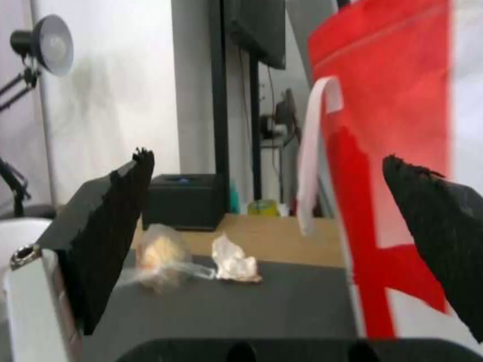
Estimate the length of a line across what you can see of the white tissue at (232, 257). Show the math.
Actual size ~ 7.8 cm
Endpoints: (212, 257), (254, 257)
Size in pixels = 254 - 212 = 42 px
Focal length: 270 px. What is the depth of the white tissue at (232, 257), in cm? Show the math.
Depth = focal length * actual size / size in pixels = 270 * 7.8 / 42 = 50.1 cm
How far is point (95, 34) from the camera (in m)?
0.901
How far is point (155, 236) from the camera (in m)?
0.505
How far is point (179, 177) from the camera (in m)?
0.790
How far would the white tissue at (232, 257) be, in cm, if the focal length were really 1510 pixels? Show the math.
Depth = focal length * actual size / size in pixels = 1510 * 7.8 / 42 = 280.4 cm
